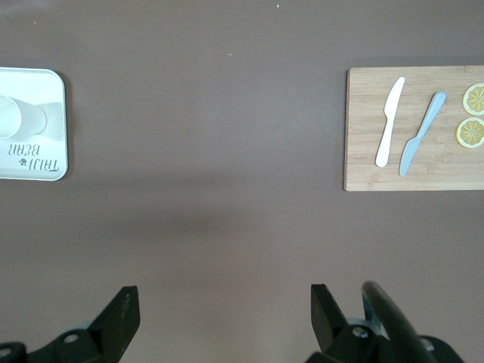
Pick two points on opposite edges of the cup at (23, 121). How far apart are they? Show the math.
Actual size ≈ 6.2 cm
Opposite edges: (23, 101), (23, 136)
Apparent size = 136 - 101 = 35 px
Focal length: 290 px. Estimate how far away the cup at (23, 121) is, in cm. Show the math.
Distance from the camera = focal length × actual size / apparent size = 290 × 6.2 / 35 = 51.4 cm
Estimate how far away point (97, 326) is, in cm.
11.4
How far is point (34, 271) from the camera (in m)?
0.635
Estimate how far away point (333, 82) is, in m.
0.569
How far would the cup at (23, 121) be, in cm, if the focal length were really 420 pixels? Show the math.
Distance from the camera = focal length × actual size / apparent size = 420 × 6.2 / 35 = 74.4 cm
